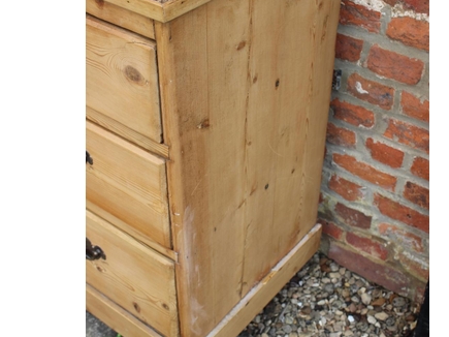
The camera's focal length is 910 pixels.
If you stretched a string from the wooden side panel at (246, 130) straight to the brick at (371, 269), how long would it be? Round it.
0.6 m
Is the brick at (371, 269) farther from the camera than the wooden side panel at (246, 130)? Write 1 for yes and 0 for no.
1
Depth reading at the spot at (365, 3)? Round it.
1.7 m
